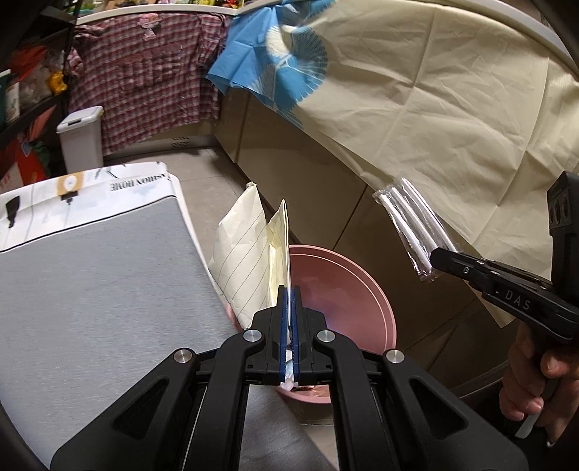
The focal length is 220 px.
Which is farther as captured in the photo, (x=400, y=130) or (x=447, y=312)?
(x=447, y=312)

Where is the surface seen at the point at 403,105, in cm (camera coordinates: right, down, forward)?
(17.7, -20.3, 27.1)

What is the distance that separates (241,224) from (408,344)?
452 mm

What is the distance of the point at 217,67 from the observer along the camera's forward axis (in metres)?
0.609

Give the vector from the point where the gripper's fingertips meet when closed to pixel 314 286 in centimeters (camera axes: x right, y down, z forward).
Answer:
(4.7, 6.1, 28.5)

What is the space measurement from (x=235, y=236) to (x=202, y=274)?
0.127 m

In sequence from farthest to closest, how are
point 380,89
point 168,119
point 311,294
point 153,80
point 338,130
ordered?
point 168,119
point 153,80
point 311,294
point 338,130
point 380,89

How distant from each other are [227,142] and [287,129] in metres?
0.485

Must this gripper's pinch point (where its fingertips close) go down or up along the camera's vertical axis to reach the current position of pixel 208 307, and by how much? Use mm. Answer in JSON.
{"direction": "down", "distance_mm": 37}

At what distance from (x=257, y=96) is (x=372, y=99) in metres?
0.419

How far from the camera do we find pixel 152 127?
850 mm

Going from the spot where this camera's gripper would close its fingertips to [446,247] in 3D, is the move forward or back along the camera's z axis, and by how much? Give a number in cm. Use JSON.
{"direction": "forward", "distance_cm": 3.7}

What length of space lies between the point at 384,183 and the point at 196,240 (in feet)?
0.938

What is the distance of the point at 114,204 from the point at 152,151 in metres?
0.944

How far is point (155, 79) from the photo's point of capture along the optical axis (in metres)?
0.691

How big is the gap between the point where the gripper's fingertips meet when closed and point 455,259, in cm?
13.7

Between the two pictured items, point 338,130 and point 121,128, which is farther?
point 121,128

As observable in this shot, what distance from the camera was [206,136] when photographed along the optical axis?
112.1 centimetres

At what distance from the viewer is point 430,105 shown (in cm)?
23.7

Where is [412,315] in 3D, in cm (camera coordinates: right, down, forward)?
(24.3, 15.8, 37.5)

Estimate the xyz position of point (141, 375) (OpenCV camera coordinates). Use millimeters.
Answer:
(-133, 125, 137)

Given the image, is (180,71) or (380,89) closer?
(380,89)

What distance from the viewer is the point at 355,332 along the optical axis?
0.369 meters

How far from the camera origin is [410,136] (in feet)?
0.888

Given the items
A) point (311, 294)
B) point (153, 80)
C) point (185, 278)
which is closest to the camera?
point (185, 278)

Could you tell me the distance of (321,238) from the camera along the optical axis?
56.7cm

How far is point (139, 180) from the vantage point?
1.041 ft
